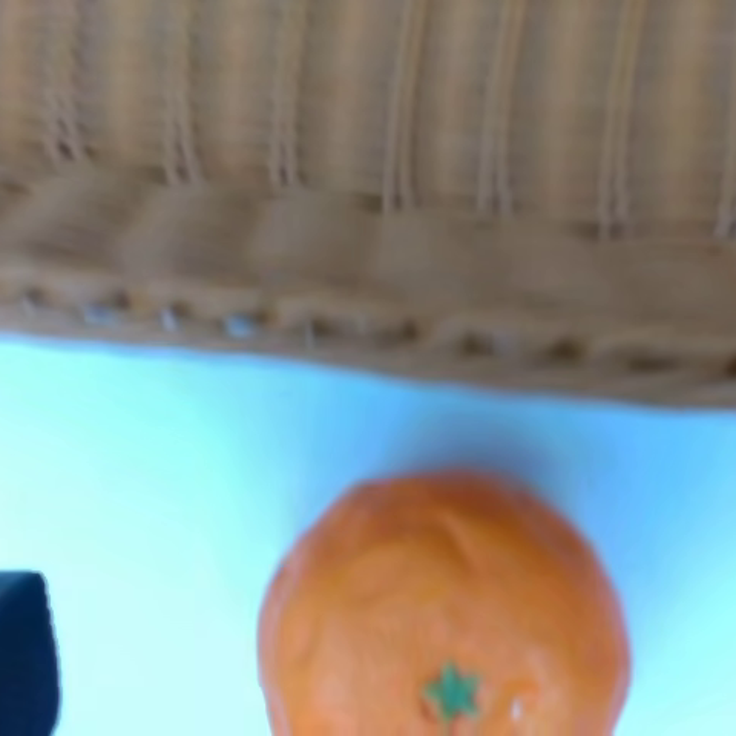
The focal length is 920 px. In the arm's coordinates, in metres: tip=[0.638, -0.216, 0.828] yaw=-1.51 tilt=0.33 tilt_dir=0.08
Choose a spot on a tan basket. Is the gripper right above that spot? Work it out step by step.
Tan basket: at (603, 198)
Spot straight below the gripper: (414, 518)
Gap right in the image ≈ 0.041 m
Gap up in the image ≈ 0.063 m
Image right, in the arm's axes = (cos(yaw), sin(yaw)) = (cos(-1.51), sin(-1.51)) = (0.061, -0.998)
Image up, in the arm's axes = (-sin(yaw), cos(yaw)) = (0.998, 0.061)
Move = gap right · image right + gap up · image up = 0.041 · (0.061, -0.998) + 0.063 · (0.998, 0.061) = (0.065, -0.037) m
Goal = tip + move = (0.638, -0.216) + (0.065, -0.037) = (0.703, -0.253) m
Length of the move = √(0.065² + (-0.037)²) = 0.075 m
Lined up (within 0.02 m)? 0.075 ≥ 0.02, so no
